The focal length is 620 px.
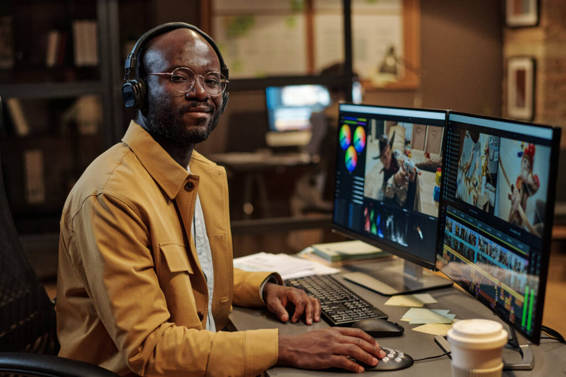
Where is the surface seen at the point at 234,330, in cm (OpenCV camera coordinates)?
(-12, 36, 155)

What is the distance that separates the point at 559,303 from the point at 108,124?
283 centimetres

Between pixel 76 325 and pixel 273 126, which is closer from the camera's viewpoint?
pixel 76 325

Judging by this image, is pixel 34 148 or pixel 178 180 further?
pixel 34 148

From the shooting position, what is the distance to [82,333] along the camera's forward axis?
1342mm

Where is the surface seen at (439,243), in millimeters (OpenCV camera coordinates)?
(376, 131, 1479)

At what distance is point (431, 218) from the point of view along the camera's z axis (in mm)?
1518

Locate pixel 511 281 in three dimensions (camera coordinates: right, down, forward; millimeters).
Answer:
(417, 170, 1124)

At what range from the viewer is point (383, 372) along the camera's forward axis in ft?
3.92

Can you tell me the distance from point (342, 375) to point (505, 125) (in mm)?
570

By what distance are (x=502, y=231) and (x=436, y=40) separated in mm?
5024

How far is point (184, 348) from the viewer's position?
1210 mm

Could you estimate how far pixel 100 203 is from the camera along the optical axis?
4.11 feet

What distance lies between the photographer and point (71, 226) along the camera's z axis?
4.25ft

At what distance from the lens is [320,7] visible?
5.54 meters

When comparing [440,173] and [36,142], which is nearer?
[440,173]

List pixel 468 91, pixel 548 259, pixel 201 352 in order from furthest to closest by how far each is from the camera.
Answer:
pixel 468 91
pixel 201 352
pixel 548 259

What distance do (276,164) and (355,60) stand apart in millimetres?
1441

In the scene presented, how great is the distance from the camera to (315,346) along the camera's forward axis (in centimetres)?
123

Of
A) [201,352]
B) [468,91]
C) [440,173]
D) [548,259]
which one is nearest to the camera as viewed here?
[548,259]

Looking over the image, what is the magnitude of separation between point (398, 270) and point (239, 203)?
3.22 m

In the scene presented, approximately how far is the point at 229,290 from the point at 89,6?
374cm

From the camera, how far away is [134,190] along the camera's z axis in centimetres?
130
